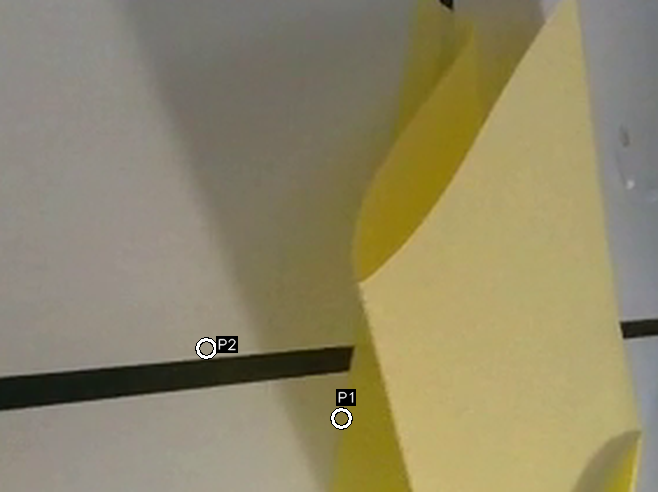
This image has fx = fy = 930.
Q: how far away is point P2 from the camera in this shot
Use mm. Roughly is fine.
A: Approximately 124 mm.
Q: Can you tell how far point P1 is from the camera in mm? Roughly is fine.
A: Approximately 144 mm.
